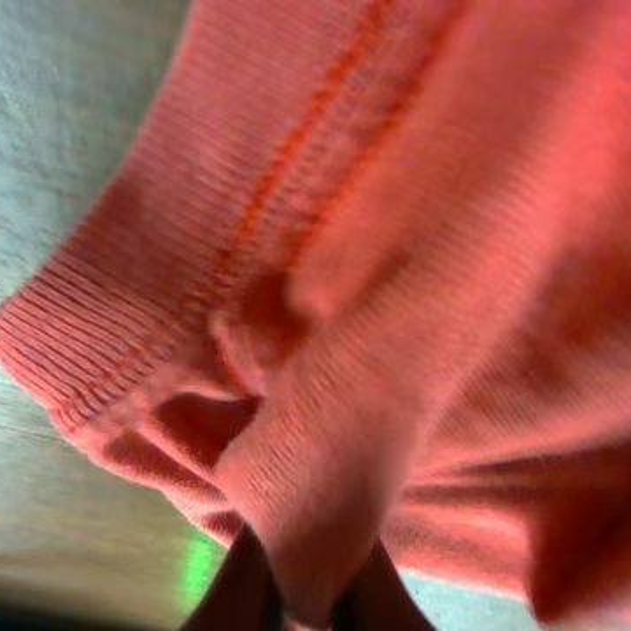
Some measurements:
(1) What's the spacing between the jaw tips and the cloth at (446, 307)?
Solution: About 4.4 centimetres straight-line.
